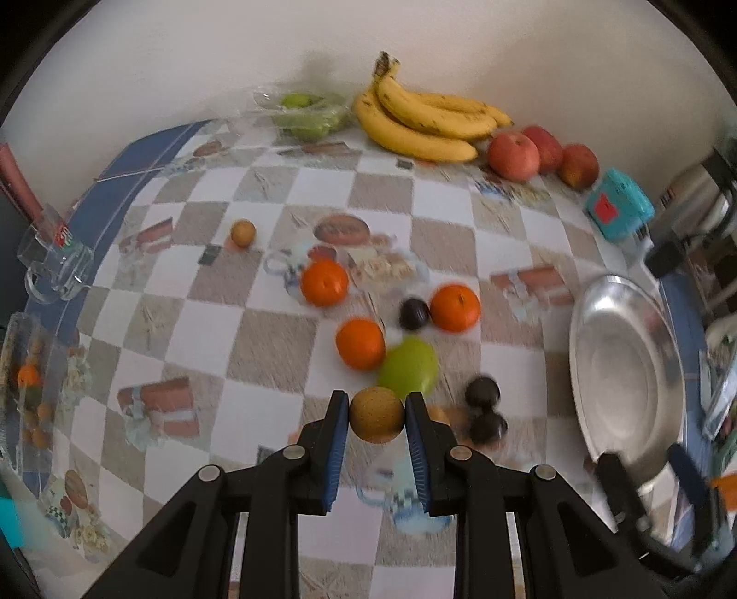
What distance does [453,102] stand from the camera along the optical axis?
283 millimetres

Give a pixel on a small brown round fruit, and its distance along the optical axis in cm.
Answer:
(377, 415), 11.1 cm

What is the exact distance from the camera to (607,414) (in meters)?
0.200

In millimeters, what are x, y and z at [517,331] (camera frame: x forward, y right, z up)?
(229, 127, -6)

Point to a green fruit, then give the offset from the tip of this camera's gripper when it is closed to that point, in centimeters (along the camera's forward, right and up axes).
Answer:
[408, 367], offset (4.7, 2.2, 0.7)

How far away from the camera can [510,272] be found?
25.2 cm

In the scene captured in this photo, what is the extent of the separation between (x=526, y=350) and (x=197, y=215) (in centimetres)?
36.6

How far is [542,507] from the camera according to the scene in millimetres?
50

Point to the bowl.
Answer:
[622,378]

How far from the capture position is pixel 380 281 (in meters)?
0.239

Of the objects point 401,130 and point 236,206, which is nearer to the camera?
point 236,206

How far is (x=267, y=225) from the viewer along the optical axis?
0.258 metres

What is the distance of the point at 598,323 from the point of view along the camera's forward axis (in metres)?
0.236

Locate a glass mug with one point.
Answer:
(58,272)

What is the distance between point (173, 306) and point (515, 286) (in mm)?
326

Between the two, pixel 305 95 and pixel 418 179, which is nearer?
pixel 418 179

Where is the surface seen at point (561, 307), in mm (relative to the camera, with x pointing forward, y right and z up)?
(241, 191, 17)

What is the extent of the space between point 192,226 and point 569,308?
41.4 centimetres

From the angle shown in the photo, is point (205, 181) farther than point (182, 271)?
Yes

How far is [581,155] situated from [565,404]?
37.5cm

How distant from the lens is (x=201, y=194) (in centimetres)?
27.0
